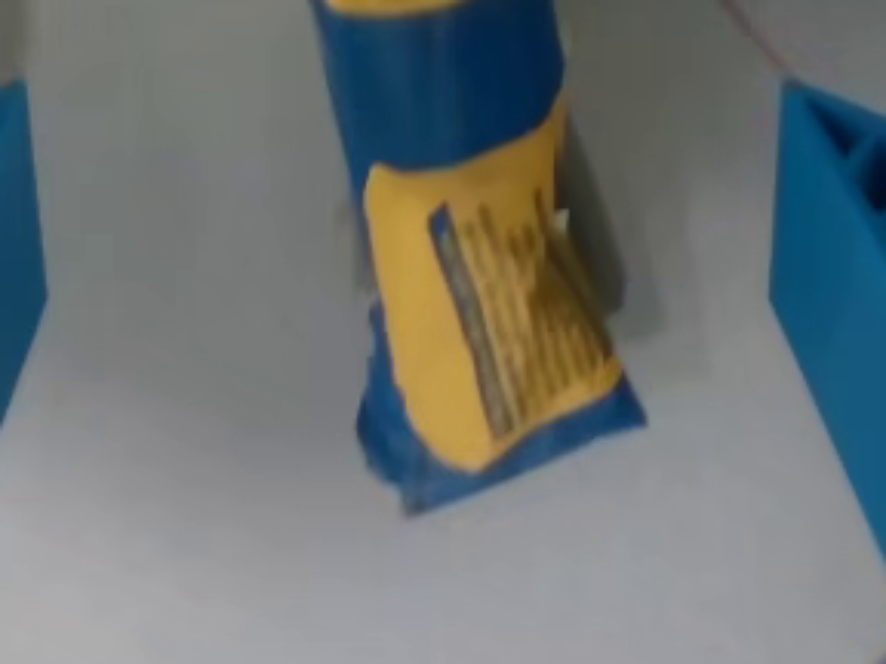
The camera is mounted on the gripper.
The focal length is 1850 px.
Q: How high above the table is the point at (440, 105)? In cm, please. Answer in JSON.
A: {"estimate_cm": 3.3}
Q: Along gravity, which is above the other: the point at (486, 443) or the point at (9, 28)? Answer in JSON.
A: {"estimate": "point at (486, 443)"}
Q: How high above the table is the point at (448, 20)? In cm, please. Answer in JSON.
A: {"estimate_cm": 3.3}
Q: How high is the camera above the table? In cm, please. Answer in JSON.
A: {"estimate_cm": 25.1}
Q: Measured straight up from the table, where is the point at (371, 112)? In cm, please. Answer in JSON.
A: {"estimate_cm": 2.9}
